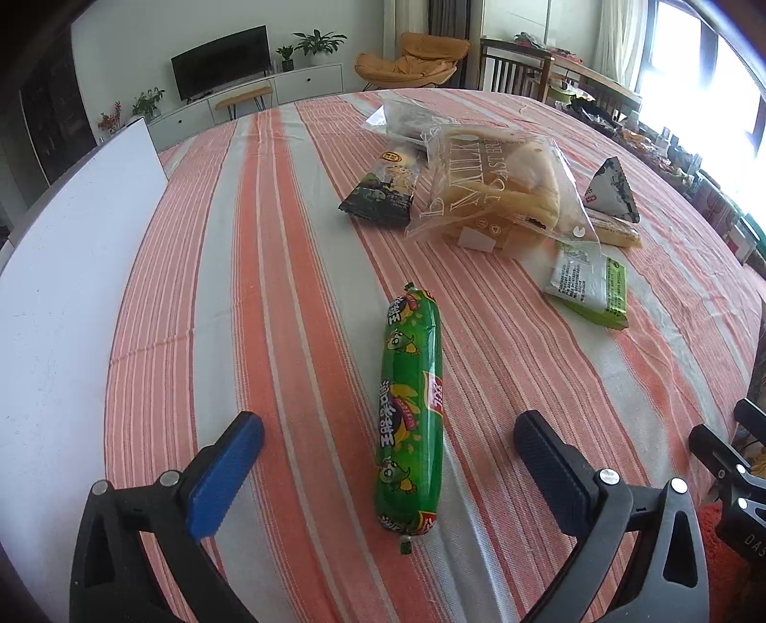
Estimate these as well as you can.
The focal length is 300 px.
Operator: Test: the green sausage stick seen at (411,407) width greater than 1 cm? (yes/no)
Robot: yes
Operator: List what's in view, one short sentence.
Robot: A green wrapped stick, several snack packets and a bag of bread on a striped cloth, with a TV, plants, a tan chair and a cluttered windowsill behind.
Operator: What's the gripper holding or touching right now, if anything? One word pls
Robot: Nothing
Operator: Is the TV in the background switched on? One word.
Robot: No
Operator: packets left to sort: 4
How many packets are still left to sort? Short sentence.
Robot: There are 4 packets left to sort.
